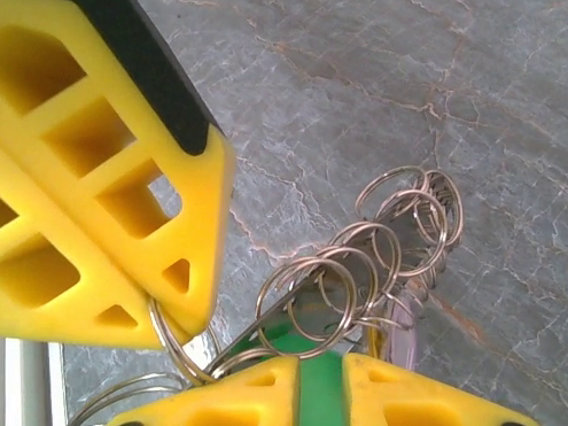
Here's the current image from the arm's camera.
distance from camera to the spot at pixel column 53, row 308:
7.3 centimeters
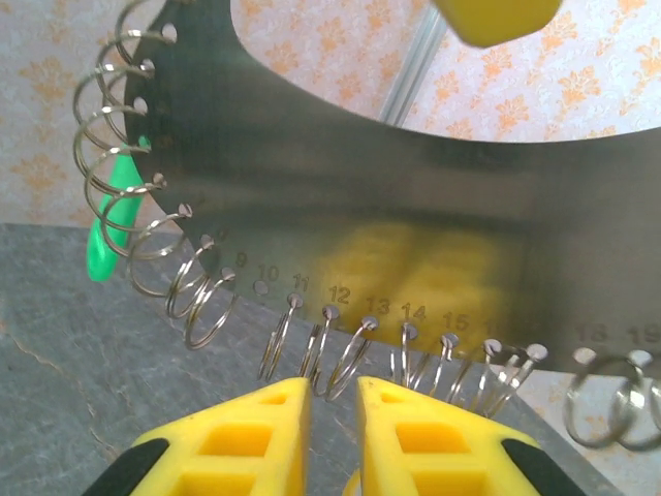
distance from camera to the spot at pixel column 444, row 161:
8.3 centimeters
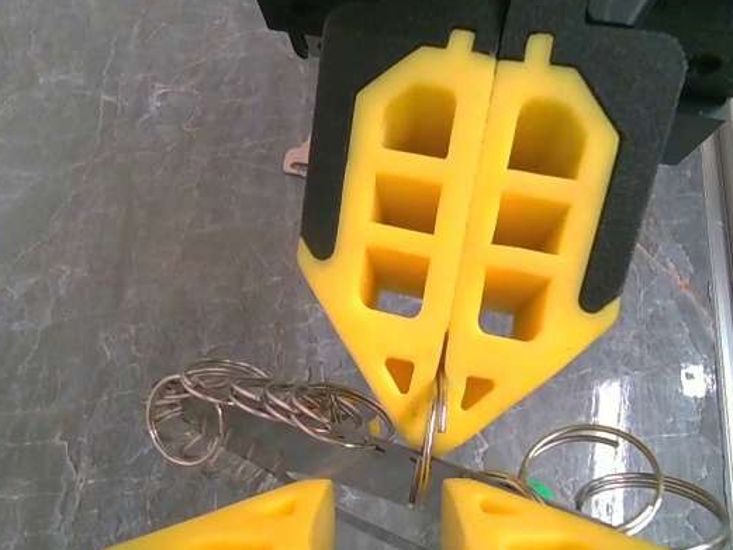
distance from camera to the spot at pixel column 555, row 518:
7.3 centimeters
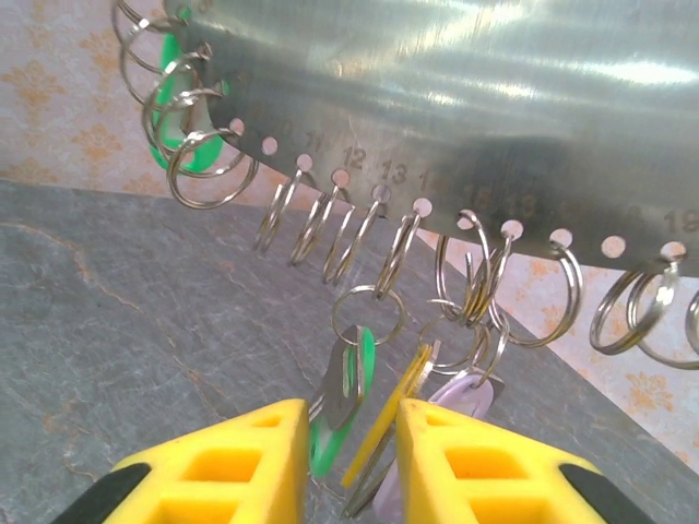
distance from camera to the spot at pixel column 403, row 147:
9.0 centimeters
